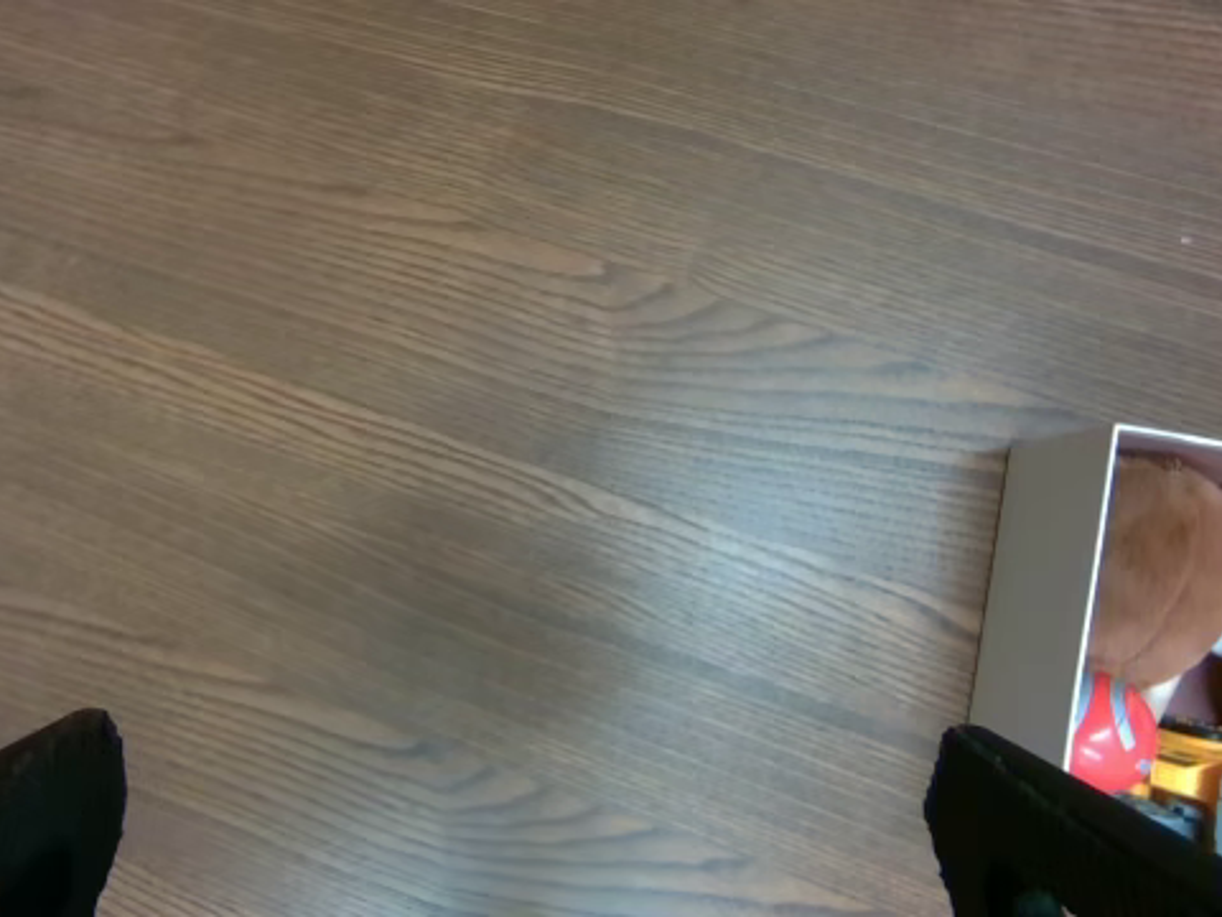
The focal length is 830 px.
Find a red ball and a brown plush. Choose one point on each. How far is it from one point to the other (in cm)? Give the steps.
Red ball: at (1116, 724), depth ≈ 36.5 cm
Brown plush: at (1177, 520), depth ≈ 35.8 cm
Offset across the image ≈ 9.4 cm
Depth offset = 36.5 - 35.8 = 0.7 cm
Straight-line distance = √(offset across the image² + depth offset²) = √(9.4² + 0.7²) = 9.4 cm
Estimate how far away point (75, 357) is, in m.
0.48
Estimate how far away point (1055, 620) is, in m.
0.37
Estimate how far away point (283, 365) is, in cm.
47.5
